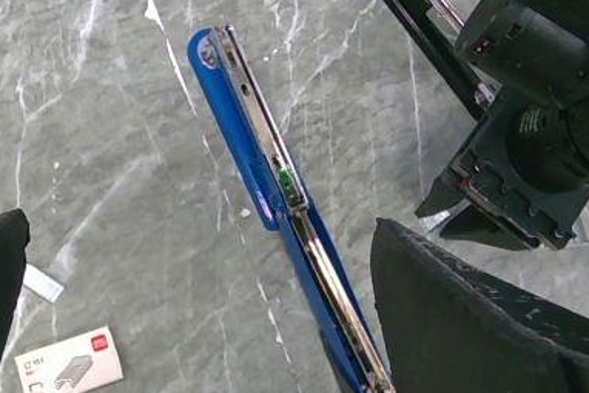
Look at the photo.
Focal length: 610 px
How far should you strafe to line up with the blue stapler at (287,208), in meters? 0.047 to the right
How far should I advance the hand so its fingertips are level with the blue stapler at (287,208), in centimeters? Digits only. 14.3
